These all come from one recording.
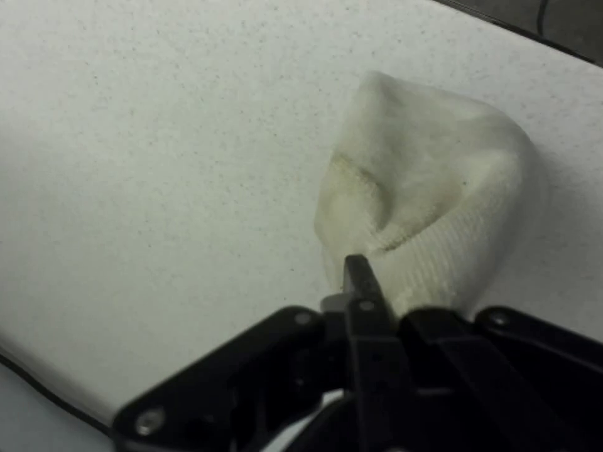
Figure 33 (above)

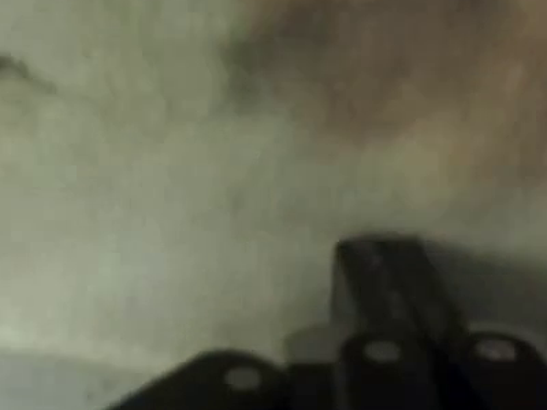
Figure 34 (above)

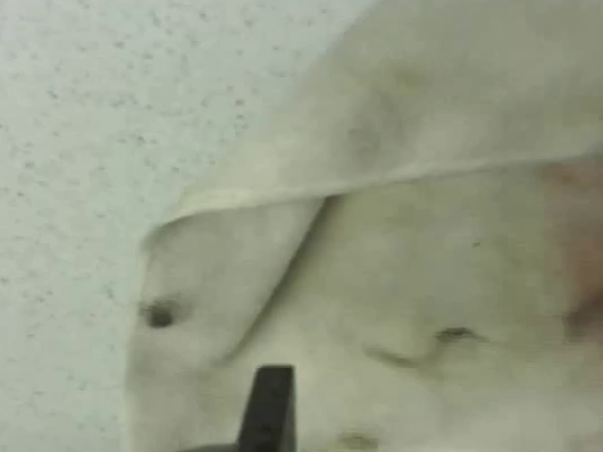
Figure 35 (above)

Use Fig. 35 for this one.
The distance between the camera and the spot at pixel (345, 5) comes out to 25 cm.
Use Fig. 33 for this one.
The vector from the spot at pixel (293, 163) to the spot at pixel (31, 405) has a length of 49 cm.
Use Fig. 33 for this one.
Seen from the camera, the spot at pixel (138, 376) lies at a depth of 56 cm.
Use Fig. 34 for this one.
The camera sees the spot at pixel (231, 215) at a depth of 17 cm.
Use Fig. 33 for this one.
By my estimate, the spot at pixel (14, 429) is 56 cm from the camera.
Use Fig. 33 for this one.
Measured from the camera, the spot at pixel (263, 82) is 38 cm away.
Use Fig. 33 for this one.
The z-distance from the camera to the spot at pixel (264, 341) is 11 cm.
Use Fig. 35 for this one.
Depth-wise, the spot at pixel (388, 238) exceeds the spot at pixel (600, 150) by 4 cm.
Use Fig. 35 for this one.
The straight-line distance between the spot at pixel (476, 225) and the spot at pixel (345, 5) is 8 cm.
